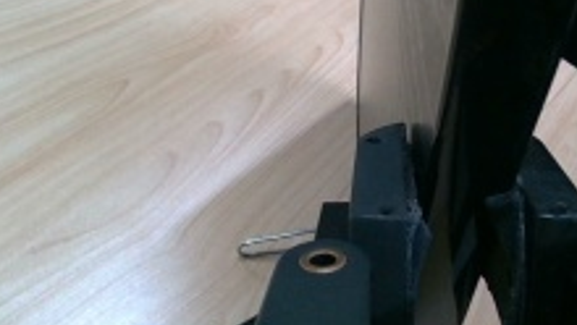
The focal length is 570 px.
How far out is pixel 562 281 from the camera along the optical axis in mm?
75

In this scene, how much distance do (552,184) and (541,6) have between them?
0.096ft

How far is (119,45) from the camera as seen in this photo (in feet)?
1.381

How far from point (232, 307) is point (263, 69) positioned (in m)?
0.199

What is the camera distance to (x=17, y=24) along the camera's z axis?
1.336 feet

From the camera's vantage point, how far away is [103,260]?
316 mm

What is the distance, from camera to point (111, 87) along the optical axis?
0.394 meters

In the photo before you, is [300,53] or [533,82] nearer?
[533,82]

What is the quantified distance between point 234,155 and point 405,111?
0.265 metres

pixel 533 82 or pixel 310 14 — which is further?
pixel 310 14

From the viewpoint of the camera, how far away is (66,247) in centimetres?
31.6

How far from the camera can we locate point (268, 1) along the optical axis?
50.6cm

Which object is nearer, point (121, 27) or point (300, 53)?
point (121, 27)

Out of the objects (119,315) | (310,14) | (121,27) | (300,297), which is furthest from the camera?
(310,14)

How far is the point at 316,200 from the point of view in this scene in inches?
14.89

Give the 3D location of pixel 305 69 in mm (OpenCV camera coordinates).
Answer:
(15, -74, 461)

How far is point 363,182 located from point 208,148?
300 millimetres

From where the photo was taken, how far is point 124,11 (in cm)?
44.5

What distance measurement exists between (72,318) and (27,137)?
0.381ft

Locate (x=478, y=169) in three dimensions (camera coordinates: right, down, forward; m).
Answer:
(0.028, 0.001, 0.080)

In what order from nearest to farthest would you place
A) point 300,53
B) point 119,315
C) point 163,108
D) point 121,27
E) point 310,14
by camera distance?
point 119,315
point 163,108
point 121,27
point 300,53
point 310,14

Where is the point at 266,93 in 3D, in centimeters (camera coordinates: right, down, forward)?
(-1.4, -5.1, 43.1)

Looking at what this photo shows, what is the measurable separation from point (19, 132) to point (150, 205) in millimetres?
85
